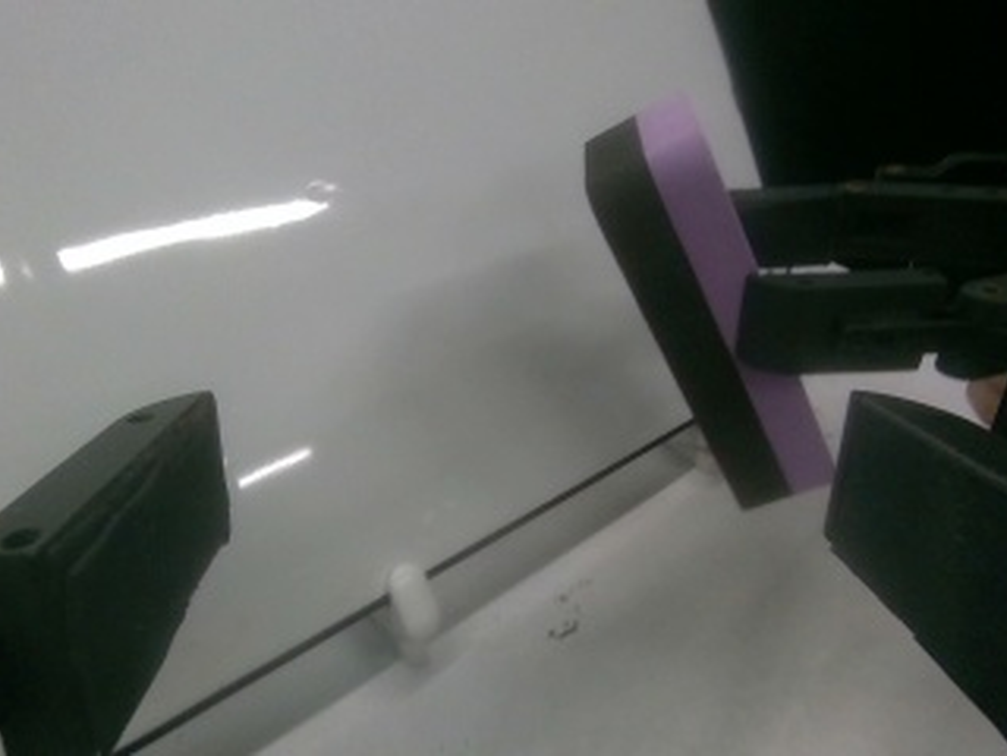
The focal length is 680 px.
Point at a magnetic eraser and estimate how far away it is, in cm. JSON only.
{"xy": [662, 206], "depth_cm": 14.6}
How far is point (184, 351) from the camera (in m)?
0.182
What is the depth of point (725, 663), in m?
0.230
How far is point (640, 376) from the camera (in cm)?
28.1
